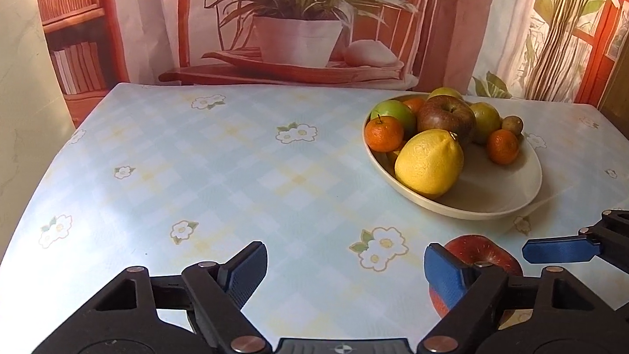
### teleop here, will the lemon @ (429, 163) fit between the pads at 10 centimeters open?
Yes.

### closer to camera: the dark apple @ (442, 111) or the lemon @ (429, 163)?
lemon

